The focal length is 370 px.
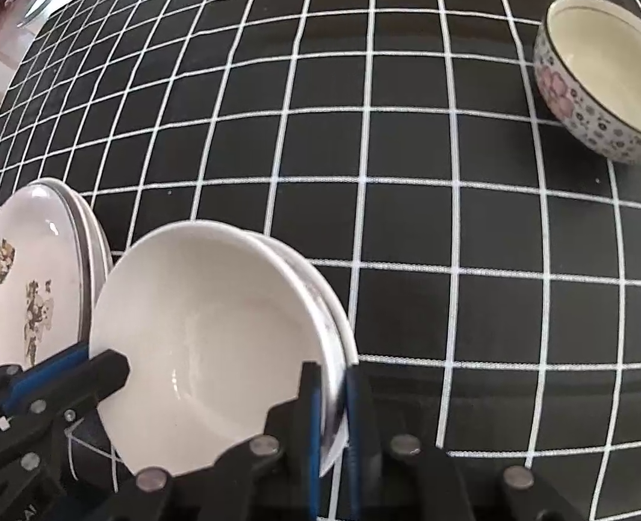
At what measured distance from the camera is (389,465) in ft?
0.24

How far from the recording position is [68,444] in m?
0.21

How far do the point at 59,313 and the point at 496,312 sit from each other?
10.94 inches

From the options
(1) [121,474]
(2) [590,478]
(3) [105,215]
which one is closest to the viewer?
(2) [590,478]

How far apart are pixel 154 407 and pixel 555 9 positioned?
0.926 ft

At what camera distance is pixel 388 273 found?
0.18 meters

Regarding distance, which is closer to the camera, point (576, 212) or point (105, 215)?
point (576, 212)

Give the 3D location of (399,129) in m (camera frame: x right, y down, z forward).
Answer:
(0.045, -0.075, 0.198)

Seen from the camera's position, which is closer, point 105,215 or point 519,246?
point 519,246

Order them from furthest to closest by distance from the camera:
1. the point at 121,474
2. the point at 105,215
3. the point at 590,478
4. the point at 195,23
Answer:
the point at 195,23
the point at 105,215
the point at 121,474
the point at 590,478

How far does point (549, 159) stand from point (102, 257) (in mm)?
262

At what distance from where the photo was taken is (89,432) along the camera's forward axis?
0.20 m

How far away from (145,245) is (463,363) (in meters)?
0.15

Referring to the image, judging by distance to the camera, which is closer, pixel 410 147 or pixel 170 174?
pixel 410 147

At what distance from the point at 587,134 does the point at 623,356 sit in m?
0.12

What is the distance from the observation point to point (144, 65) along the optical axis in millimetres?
263

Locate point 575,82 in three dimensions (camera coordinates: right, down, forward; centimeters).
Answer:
(11.6, -8.4, 12.5)

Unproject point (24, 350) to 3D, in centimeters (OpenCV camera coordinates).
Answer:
(-24.1, 6.9, 22.0)

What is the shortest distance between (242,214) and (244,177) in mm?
24

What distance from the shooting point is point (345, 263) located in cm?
19.0

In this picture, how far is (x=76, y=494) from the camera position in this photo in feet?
0.65

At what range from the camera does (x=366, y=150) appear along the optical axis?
200 millimetres

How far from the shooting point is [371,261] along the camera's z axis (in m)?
0.19
